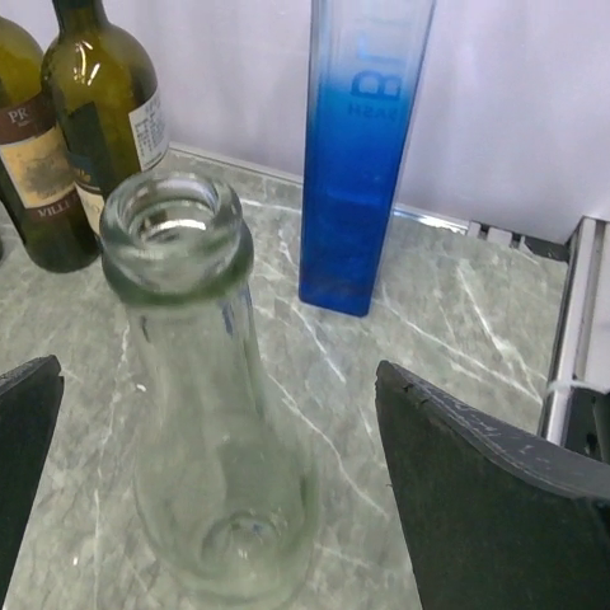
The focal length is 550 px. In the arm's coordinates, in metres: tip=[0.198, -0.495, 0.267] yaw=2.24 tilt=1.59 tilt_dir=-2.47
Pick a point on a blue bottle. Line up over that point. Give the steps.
Blue bottle: pixel (356, 153)
Where the gripper would land: (216, 372)
Gap right in the image ≈ 0.071 m
Gap up in the image ≈ 0.201 m
Image right, in the arm's axes = (cos(yaw), sin(yaw)) = (cos(2.24), sin(2.24)) = (-0.620, 0.784)
Image up, in the arm's axes = (-sin(yaw), cos(yaw)) = (-0.784, -0.620)
Move = gap right · image right + gap up · image up = 0.071 · (-0.620, 0.784) + 0.201 · (-0.784, -0.620) = (-0.202, -0.069) m
Goal = tip + move = (0.198, -0.495) + (-0.202, -0.069) = (-0.004, -0.564) m
Length of the move = √((-0.202)² + (-0.069)²) = 0.213 m
Lined up before the move (within 0.02 m)? 0.213 ≥ 0.02, so no
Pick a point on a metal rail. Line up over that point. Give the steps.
Metal rail: pixel (577, 318)
Where the gripper would land: (216, 372)
Gap right in the image ≈ 0.269 m
Gap up in the image ≈ 0.200 m
Image right, in the arm's axes = (cos(yaw), sin(yaw)) = (cos(2.24), sin(2.24)) = (-0.620, 0.784)
Image up, in the arm's axes = (-sin(yaw), cos(yaw)) = (-0.784, -0.620)
Move = gap right · image right + gap up · image up = 0.269 · (-0.620, 0.784) + 0.200 · (-0.784, -0.620) = (-0.324, 0.087) m
Goal = tip + move = (0.198, -0.495) + (-0.324, 0.087) = (-0.126, -0.408) m
Length of the move = √((-0.324)² + 0.087²) = 0.335 m
Lined up before the move (within 0.02 m)? 0.335 ≥ 0.02, so no
